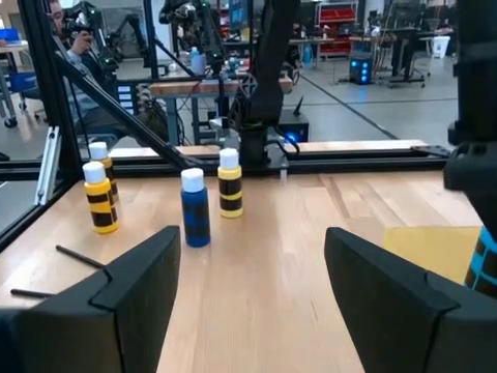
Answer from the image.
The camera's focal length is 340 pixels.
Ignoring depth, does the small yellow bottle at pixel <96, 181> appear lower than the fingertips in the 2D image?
No.

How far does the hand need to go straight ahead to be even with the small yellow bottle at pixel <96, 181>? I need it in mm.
It's 328 millimeters.

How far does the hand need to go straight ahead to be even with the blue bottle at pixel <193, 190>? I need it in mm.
It's 284 millimeters.

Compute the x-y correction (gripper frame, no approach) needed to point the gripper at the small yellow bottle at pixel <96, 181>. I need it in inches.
Shift 7.3 inches to the left and 4.0 inches down.

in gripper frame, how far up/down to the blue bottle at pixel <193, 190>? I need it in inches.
The gripper's vertical error to the blue bottle at pixel <193, 190>, expressed in its own frame, is 3.7 inches down.

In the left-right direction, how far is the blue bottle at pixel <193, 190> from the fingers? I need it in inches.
Around 2.0 inches to the left.

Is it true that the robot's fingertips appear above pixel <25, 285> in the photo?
Yes.

